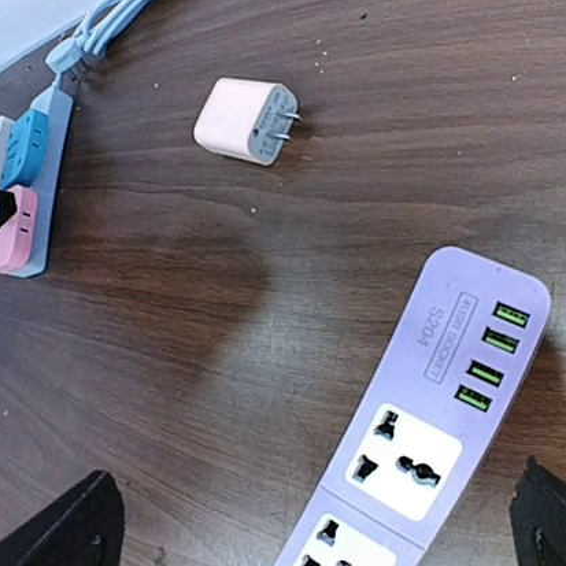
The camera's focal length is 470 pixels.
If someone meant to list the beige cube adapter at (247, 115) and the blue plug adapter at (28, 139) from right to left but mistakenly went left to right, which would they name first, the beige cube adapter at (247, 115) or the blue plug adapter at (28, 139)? The blue plug adapter.
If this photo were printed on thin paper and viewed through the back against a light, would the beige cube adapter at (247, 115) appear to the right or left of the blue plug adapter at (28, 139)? Left.
